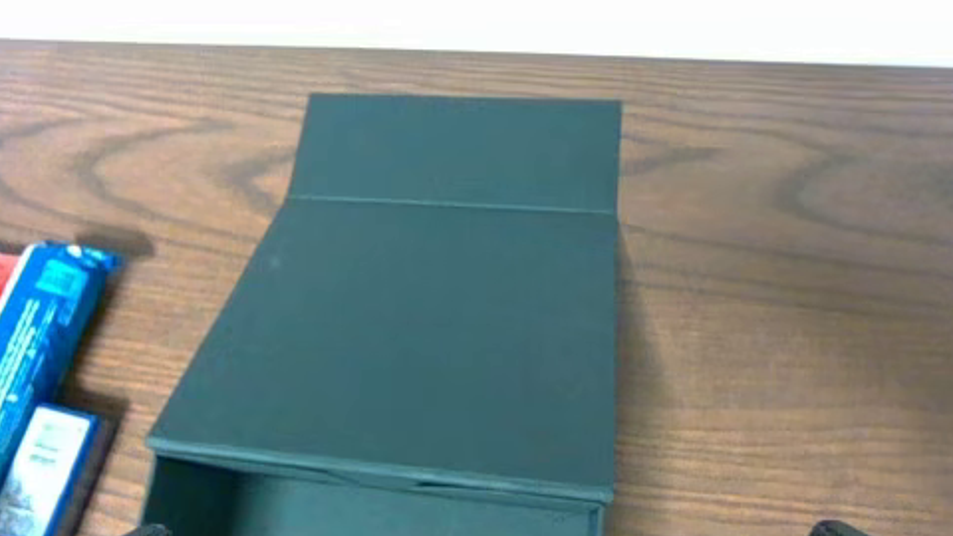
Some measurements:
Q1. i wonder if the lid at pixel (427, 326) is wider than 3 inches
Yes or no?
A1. yes

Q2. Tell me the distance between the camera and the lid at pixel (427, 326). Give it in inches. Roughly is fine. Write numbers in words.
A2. thirteen inches

